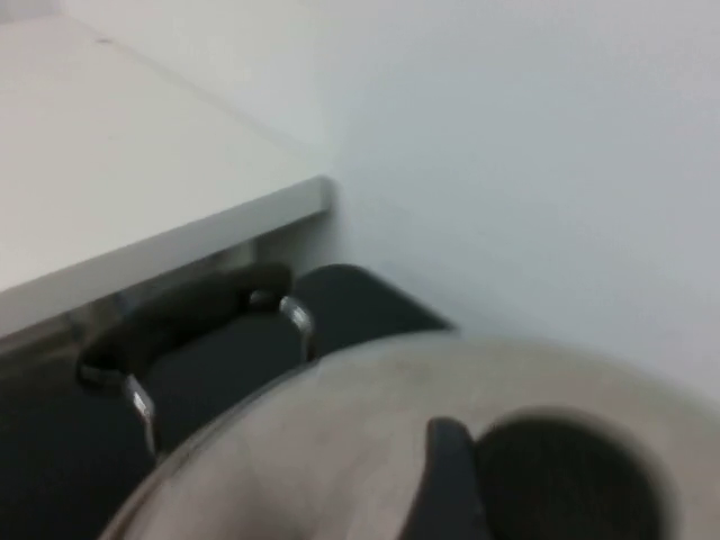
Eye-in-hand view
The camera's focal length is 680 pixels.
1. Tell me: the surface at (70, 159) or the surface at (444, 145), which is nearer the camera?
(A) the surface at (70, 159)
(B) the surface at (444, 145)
(B) the surface at (444, 145)
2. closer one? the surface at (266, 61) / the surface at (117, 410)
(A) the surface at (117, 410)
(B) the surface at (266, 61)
(A) the surface at (117, 410)
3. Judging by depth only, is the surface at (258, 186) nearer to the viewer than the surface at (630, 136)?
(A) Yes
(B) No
(B) No
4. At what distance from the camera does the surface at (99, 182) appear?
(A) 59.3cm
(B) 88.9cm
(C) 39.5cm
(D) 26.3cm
(A) 59.3cm
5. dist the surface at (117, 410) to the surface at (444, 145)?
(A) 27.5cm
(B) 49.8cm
(A) 27.5cm
